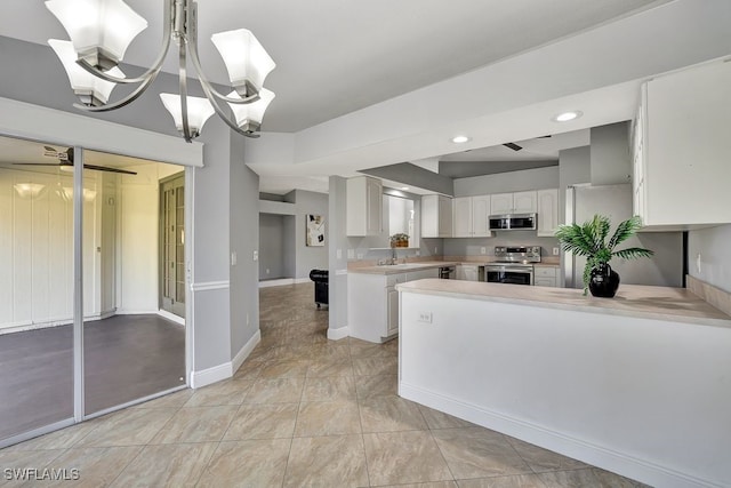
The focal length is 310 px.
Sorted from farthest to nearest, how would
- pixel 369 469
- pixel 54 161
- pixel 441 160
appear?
pixel 441 160
pixel 54 161
pixel 369 469

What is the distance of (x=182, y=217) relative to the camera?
2.87 meters

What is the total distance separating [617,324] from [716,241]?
2.27 feet

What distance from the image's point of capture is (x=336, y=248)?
421 centimetres

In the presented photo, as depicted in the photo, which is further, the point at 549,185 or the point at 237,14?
the point at 549,185

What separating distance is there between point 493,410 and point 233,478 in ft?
5.57

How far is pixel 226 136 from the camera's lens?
2.93 metres

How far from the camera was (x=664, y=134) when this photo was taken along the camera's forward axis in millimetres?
1525

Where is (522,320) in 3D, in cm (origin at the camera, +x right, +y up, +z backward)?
(105, -51, -206)

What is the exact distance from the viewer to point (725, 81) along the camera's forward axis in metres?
1.43

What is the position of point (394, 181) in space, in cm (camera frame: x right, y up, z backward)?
(44, 95, -465)

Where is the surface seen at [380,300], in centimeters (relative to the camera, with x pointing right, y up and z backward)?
(20, -73, -402)

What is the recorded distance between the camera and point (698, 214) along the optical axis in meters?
1.45

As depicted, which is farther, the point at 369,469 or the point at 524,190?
the point at 524,190

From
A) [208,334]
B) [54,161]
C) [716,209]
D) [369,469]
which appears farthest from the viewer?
[208,334]

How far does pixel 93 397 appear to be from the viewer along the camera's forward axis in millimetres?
2406

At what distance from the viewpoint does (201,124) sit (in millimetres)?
1828

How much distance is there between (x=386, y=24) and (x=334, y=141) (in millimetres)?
1366

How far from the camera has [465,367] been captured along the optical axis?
2.29 metres

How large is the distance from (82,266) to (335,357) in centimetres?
242

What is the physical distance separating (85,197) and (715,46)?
3955 mm

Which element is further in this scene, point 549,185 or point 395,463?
point 549,185

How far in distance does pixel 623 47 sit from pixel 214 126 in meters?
3.05
